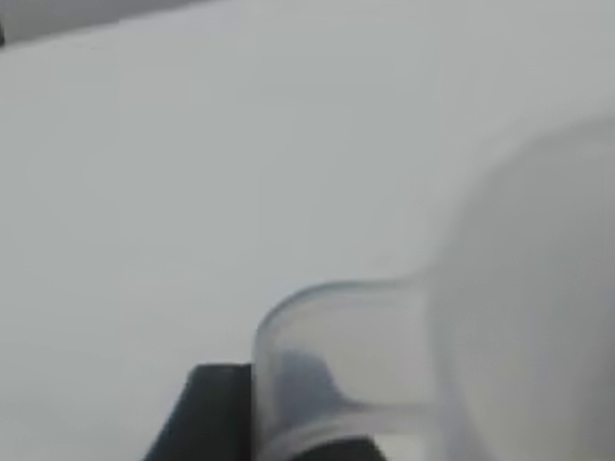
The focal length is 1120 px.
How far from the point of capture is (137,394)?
258mm

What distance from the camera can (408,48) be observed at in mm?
359

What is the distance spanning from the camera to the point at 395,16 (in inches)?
14.69

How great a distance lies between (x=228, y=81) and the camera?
34.7 centimetres

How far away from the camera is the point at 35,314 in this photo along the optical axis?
10.90 inches

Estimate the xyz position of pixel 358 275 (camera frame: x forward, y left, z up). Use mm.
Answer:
(284, -13, -11)

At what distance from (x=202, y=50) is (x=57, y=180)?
73 mm

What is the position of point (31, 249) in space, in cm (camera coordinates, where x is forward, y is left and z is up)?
(29.3, 7.3, -0.5)

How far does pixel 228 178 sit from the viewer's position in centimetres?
31.3

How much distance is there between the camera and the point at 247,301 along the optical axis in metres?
0.28

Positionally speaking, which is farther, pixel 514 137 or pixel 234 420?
pixel 514 137

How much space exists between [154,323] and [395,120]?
0.10m

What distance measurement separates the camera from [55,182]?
1.027ft

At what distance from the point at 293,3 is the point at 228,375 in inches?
11.02

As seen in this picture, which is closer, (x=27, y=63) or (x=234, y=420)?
(x=234, y=420)

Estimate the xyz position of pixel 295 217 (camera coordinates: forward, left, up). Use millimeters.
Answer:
(301, 3, 4)

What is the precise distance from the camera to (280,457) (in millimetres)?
101

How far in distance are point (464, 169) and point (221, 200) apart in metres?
0.07

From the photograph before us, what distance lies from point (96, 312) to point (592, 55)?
0.18 m

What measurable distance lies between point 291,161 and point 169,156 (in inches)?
1.38
